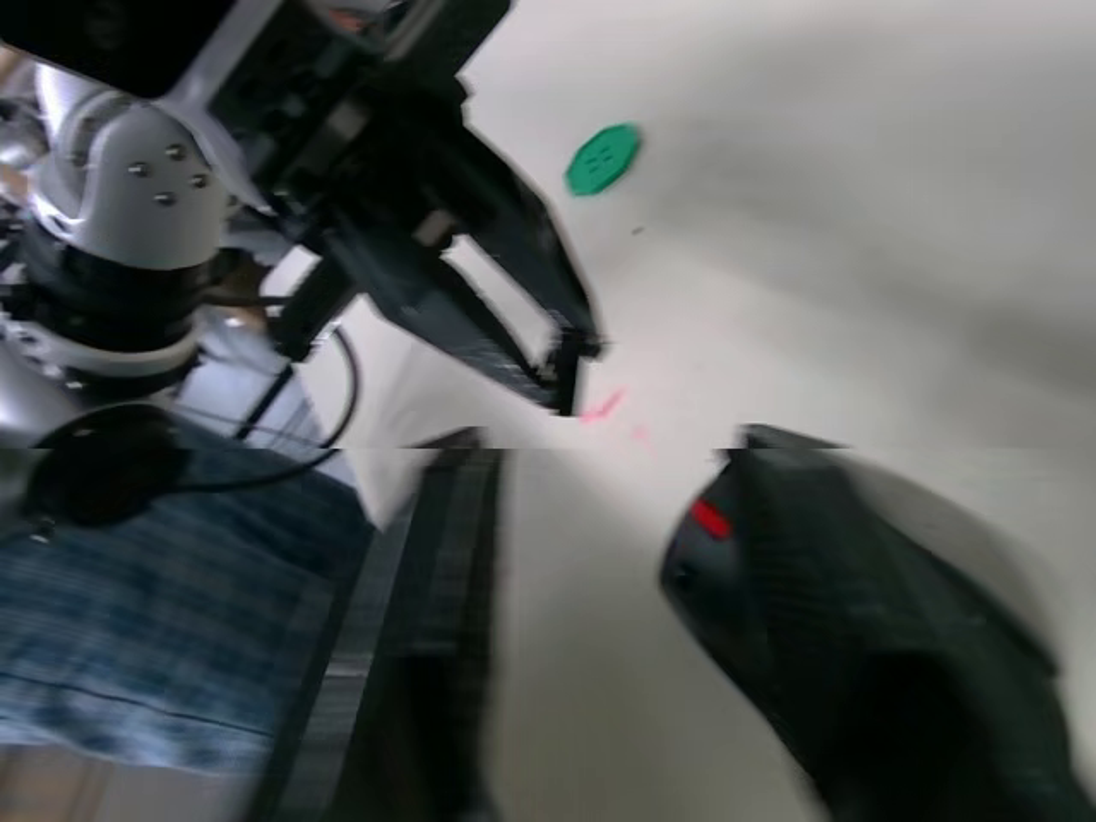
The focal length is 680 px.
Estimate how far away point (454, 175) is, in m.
0.144
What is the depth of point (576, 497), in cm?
26.8
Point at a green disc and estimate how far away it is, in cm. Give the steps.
Pixel: (603, 161)
Edges: (570, 187), (639, 130)
Size in pixels = sqrt((639 - 570)^2 + (187 - 130)^2) = 89 px
True size ≈ 4.6 cm
Depth = focal length * true size / size in pixels = 680 * 4.6 / 89 = 35.1 cm
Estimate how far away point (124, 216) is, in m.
0.215
